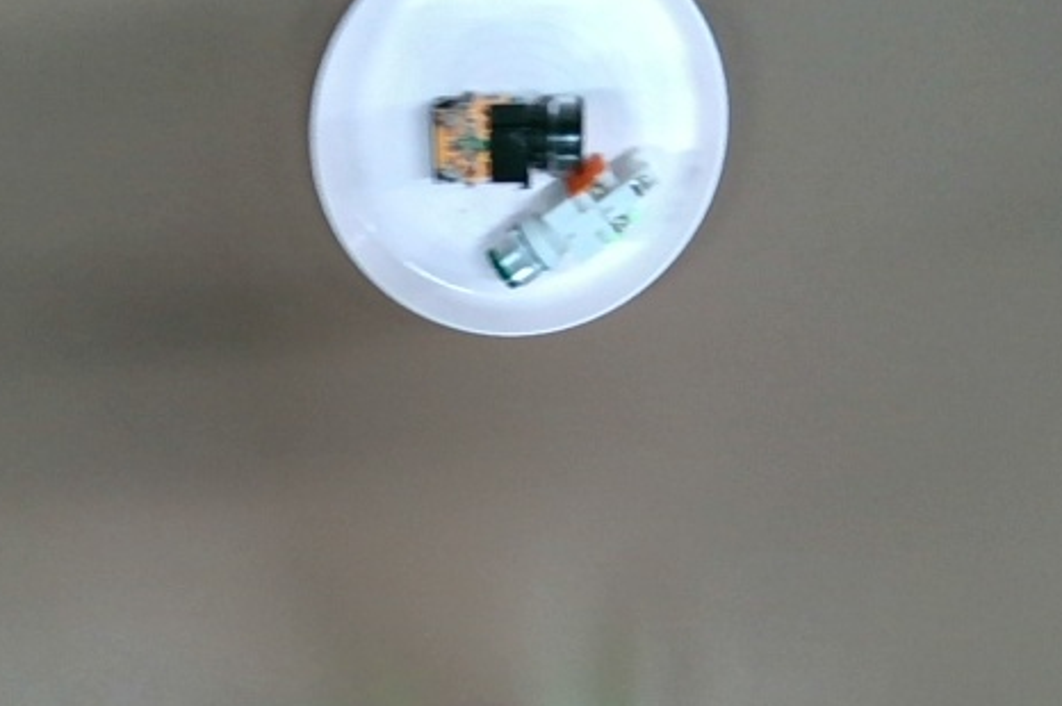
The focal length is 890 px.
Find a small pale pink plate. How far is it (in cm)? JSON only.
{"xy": [390, 222], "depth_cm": 42.7}
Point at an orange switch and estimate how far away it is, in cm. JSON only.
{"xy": [507, 140], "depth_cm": 38.7}
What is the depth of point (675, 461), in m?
0.504
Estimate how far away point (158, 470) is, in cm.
52.0
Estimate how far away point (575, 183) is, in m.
0.398
